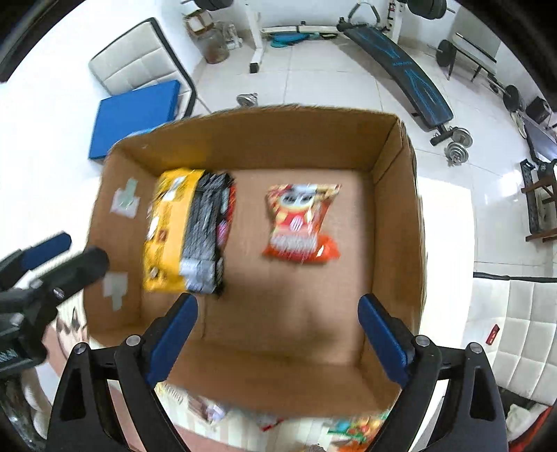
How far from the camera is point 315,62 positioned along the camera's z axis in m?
1.124

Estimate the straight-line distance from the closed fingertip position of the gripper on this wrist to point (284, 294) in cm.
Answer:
11.8

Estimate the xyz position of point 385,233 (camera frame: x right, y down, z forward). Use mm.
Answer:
(109, -3, 195)

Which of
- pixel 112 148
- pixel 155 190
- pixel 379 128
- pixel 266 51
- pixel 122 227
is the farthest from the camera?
pixel 266 51

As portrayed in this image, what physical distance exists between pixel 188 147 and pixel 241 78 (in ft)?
4.637

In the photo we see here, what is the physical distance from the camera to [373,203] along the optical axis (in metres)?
0.237

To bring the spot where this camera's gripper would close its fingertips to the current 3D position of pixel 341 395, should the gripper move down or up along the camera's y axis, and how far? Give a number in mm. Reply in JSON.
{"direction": "down", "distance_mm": 109}

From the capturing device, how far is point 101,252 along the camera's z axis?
0.195m

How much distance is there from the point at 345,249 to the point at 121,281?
0.987 feet

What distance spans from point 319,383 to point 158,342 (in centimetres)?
17.4

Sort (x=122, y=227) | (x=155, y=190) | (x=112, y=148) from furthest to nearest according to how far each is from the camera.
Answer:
1. (x=155, y=190)
2. (x=122, y=227)
3. (x=112, y=148)

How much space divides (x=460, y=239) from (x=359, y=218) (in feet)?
0.529

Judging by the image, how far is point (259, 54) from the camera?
1.170 metres

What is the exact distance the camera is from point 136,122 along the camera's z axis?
1.996ft

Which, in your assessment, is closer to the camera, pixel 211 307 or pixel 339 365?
pixel 339 365

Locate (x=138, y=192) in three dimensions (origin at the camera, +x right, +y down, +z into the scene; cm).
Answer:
(-20.5, -6.5, 26.6)

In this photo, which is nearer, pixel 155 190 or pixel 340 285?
pixel 340 285

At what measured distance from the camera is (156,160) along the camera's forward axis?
0.820 ft

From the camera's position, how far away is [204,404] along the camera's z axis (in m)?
0.249

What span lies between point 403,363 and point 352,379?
0.522 feet

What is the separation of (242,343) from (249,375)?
6.2 cm

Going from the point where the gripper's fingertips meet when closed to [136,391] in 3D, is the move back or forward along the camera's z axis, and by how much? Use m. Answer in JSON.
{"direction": "back", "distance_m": 0.088}

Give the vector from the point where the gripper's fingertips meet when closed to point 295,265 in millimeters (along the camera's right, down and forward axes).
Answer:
(20, -2, 116)

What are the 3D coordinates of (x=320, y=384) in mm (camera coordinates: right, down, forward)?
(43, 147, 172)

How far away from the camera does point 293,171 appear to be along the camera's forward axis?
261 mm

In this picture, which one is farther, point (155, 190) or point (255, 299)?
point (155, 190)

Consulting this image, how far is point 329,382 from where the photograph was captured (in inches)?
6.83
